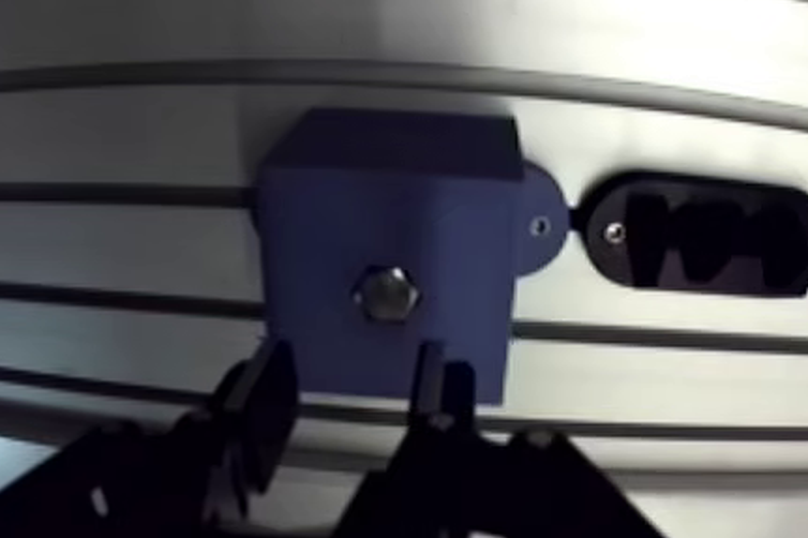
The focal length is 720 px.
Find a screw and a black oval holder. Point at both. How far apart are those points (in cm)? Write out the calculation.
Screw: at (389, 295), depth: about 20.5 cm
Black oval holder: at (685, 235), depth: about 23.9 cm
Difference in the image plane: about 9.8 cm
Depth difference = 23.9 - 20.5 = 3.4 cm
Total distance = sqrt(difference in the image plane^2 + depth difference^2) = sqrt(9.8^2 + 3.4^2) = 10.4 cm
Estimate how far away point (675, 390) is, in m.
0.309
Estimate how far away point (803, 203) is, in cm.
25.6
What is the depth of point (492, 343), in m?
0.214
